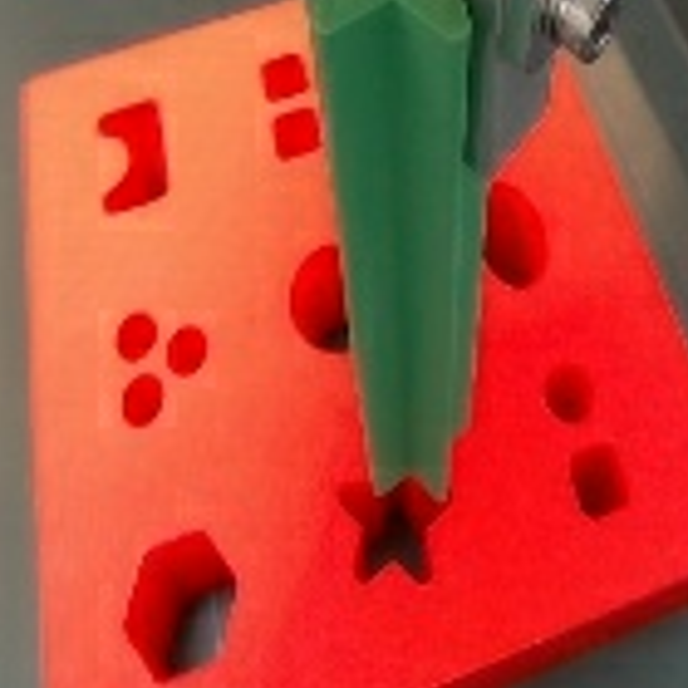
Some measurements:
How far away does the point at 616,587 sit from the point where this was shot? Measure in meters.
Estimated at 0.245 meters.

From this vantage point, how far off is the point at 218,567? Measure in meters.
Looks like 0.284 meters.

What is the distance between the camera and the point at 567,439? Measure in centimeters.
26.3 centimeters from the camera.

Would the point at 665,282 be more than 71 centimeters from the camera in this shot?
No

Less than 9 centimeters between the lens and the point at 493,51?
No

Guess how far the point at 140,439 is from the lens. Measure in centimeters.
Roughly 27.4 centimeters from the viewpoint.

